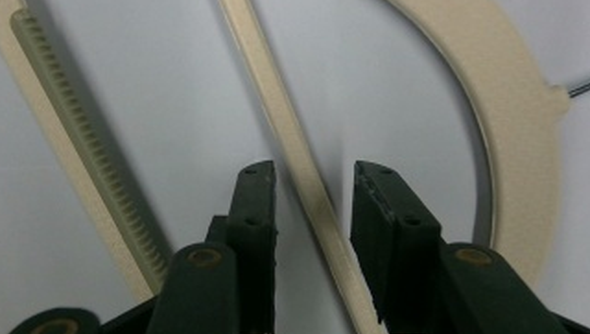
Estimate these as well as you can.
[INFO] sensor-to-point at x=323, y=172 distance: 0.103 m
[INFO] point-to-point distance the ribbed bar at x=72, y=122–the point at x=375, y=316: 0.090 m
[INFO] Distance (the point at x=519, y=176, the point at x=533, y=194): 0.007 m
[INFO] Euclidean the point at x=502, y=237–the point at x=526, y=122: 0.034 m
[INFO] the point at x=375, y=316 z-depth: 0.107 m
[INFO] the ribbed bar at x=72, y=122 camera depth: 0.090 m
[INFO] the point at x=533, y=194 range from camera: 0.118 m
